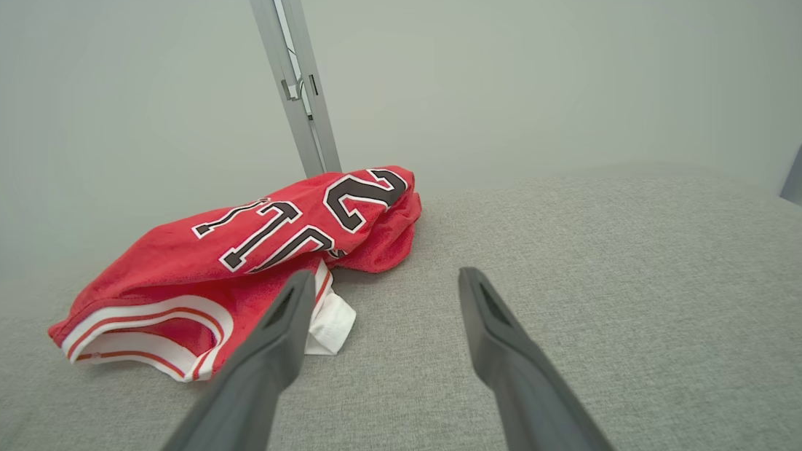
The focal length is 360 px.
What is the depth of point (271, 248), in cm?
24.6
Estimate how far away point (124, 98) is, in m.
0.671
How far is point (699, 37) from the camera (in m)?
0.582
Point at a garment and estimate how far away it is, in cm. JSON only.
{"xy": [172, 306], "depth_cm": 24.8}
